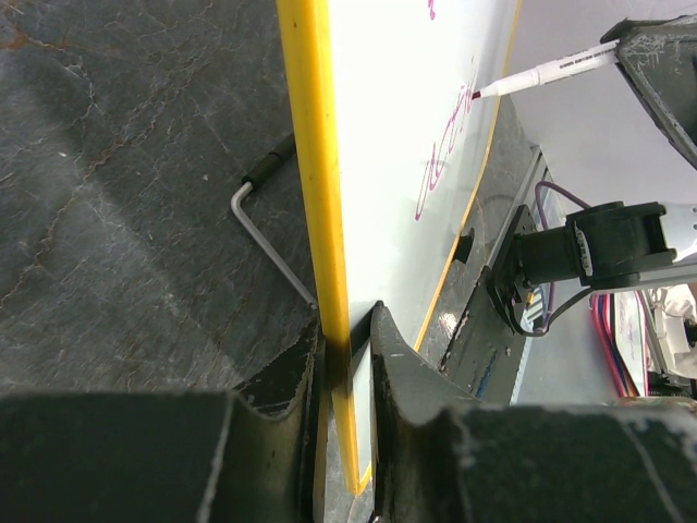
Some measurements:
Which way must you shift to be aligned with the marker seen at (591, 59): left or right? Right
Along the gripper's axis, how far is the marker seen at (591, 59) ahead of the jaws in cm? About 12.9 centimeters
